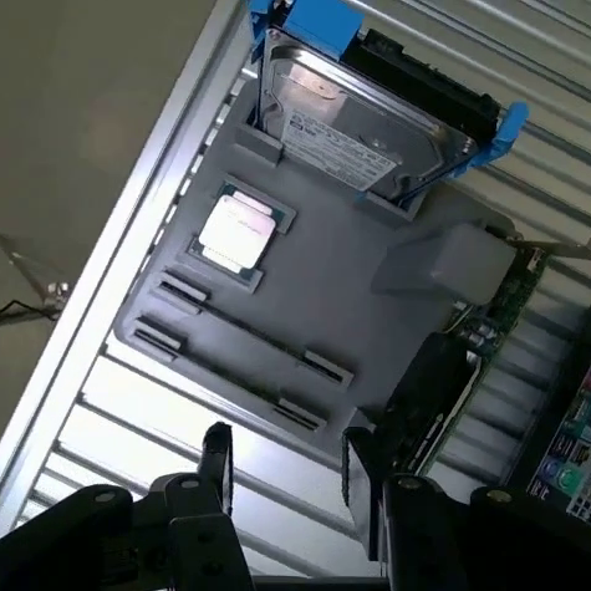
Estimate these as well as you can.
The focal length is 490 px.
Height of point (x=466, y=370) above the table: 3 inches
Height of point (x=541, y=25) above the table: 0 inches
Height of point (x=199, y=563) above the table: 11 inches
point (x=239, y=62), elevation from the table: 0 inches
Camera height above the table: 14 inches
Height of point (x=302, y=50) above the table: 6 inches
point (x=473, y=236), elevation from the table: 6 inches
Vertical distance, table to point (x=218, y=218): 1 inch
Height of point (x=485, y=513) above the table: 10 inches
